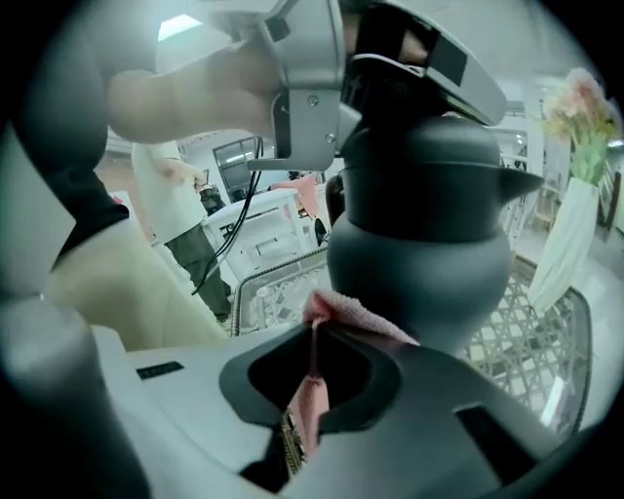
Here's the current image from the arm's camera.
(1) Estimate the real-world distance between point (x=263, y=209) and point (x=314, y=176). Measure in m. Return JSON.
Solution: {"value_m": 1.27}
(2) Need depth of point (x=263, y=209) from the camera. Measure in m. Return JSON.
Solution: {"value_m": 0.85}
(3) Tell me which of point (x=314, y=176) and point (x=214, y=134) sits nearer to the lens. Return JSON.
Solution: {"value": "point (x=314, y=176)"}
